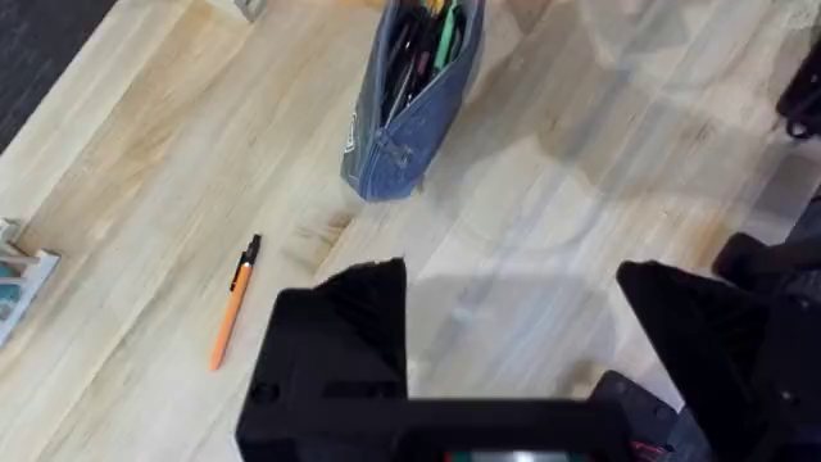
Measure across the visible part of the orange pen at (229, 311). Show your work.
Actual size ≈ 14.4 cm
Endpoints: (211, 368), (256, 234)
Size in the image = √((256 − 211)² + (368 − 234)²) = 141 px
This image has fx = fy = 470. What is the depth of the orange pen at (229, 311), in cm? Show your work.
Depth = focal length × actual size ÷ size in the image = 470 × 14.4 ÷ 141 = 48.0 cm
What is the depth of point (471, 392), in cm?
44.9
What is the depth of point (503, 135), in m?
0.483
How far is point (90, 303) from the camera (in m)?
0.511
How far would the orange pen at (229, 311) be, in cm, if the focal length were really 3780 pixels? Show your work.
Depth = focal length × actual size ÷ size in the image = 3780 × 14.4 ÷ 141 = 386.0 cm
